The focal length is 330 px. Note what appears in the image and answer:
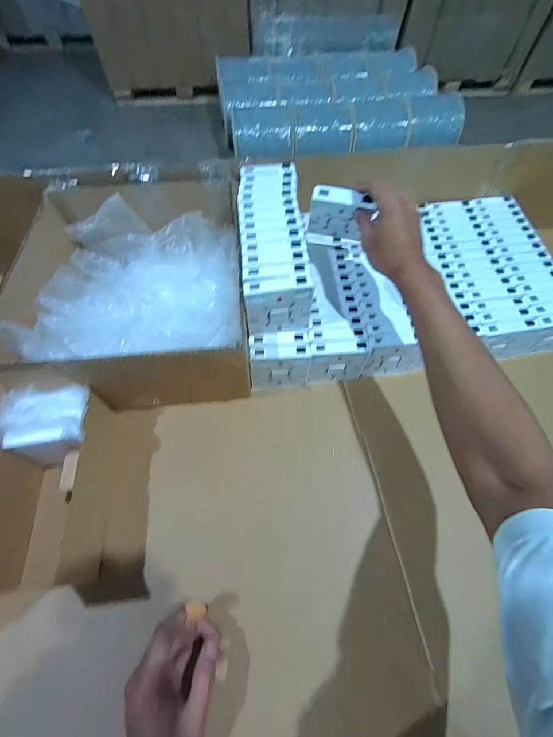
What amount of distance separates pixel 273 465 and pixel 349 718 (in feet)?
0.87

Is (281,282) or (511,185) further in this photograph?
(511,185)

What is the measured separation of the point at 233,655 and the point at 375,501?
0.24 meters

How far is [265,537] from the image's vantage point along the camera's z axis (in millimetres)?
427

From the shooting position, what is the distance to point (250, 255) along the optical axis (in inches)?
16.90

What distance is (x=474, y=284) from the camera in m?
0.53

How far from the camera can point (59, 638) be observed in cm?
36.2

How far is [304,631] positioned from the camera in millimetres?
378

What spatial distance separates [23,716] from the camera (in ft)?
1.08

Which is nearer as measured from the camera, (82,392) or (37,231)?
(82,392)

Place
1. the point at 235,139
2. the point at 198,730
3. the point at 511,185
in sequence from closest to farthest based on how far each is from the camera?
1. the point at 198,730
2. the point at 511,185
3. the point at 235,139

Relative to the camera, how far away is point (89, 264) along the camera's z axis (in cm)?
56.1

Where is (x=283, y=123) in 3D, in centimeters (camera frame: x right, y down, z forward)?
(3.8, -141.6, 189.6)

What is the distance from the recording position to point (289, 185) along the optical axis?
0.50 metres

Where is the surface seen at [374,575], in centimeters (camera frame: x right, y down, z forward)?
(11.9, 25.2, 39.8)

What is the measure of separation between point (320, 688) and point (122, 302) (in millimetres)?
551

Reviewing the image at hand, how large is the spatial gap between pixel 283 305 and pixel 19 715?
0.52 meters

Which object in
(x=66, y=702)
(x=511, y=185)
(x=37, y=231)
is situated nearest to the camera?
(x=66, y=702)

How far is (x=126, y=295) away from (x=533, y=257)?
680 millimetres

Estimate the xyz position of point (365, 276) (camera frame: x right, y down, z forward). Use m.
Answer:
(0.145, -0.150, 0.536)

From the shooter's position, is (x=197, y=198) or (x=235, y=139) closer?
(x=197, y=198)

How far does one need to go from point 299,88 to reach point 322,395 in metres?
2.53

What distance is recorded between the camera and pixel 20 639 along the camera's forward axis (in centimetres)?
36.1
